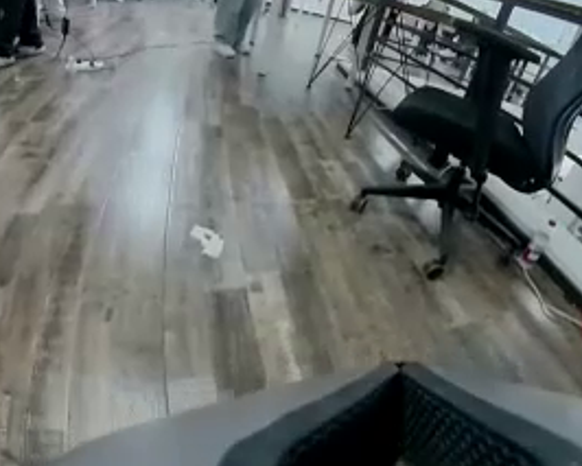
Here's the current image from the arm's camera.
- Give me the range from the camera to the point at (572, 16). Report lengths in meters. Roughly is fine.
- 0.83m.
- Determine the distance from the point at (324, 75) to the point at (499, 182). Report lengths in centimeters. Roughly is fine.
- 185cm.
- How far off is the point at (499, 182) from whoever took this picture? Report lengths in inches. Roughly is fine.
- 55in.
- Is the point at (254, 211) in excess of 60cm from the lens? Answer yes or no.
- Yes.
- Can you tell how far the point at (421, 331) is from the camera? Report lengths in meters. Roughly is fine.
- 0.81m.
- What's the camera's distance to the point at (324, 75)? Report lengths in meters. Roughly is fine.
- 2.65m.
